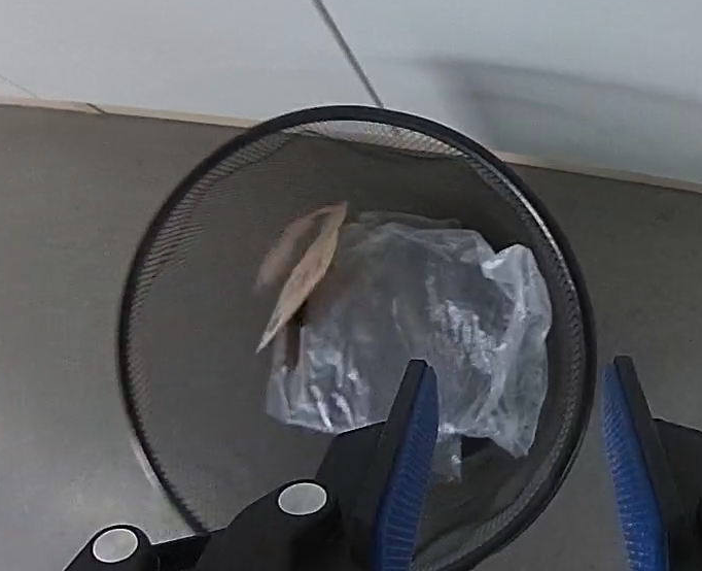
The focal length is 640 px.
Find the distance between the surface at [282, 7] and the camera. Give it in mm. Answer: 305 millimeters
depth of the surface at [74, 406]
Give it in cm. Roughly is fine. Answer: 64 centimeters
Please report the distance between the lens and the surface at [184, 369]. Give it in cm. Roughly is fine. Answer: 38 centimeters
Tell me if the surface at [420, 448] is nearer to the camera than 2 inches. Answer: no
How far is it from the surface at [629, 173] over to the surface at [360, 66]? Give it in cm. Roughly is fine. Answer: 24 centimeters
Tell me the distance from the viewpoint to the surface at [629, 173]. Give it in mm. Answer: 463 millimeters
